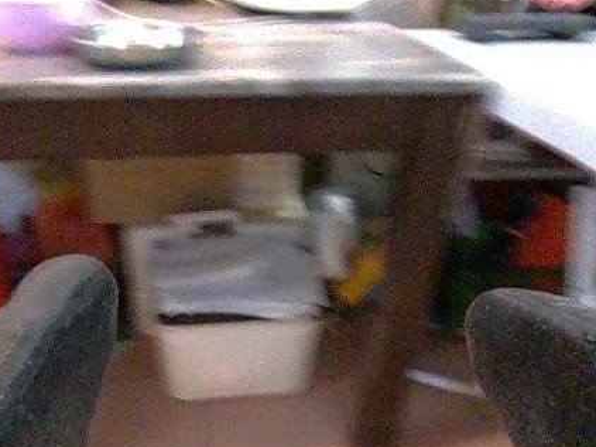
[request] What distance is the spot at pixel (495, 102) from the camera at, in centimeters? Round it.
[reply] 71 cm
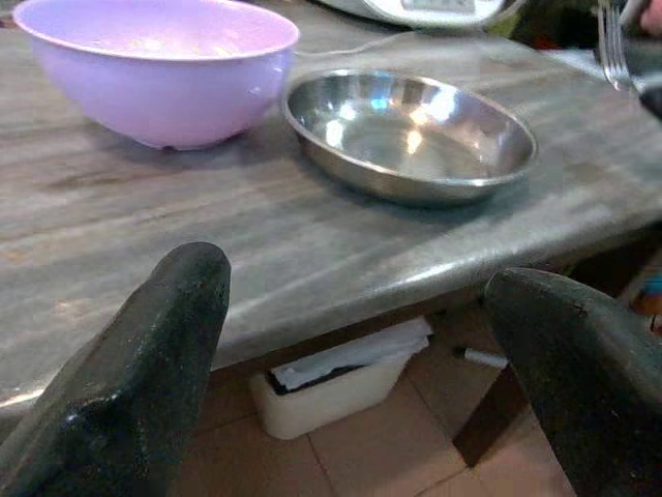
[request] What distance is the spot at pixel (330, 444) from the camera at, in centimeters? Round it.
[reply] 85 cm
